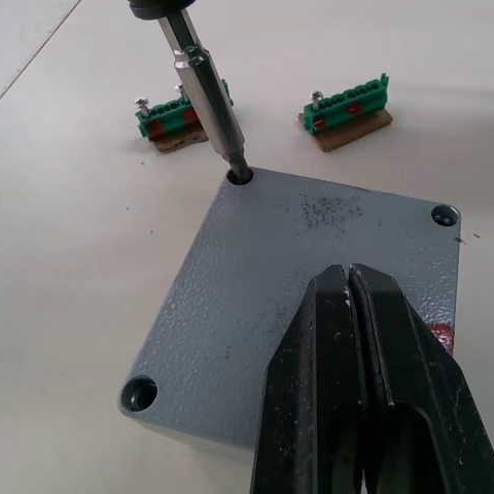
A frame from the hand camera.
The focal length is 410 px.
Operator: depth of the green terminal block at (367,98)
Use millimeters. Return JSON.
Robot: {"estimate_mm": 206}
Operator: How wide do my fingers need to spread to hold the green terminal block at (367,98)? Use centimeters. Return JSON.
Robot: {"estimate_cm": 1.4}
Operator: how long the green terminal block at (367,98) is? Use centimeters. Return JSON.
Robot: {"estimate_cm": 4.6}
